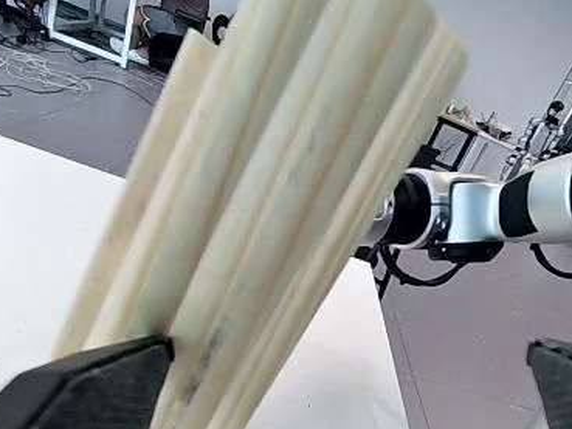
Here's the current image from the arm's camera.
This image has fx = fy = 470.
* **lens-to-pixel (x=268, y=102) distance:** 10 cm.
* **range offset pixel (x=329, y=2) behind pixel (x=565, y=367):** 2 cm.
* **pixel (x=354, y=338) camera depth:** 50 cm.
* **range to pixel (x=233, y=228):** 10 cm.
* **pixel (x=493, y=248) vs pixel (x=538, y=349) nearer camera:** Pixel (x=538, y=349).
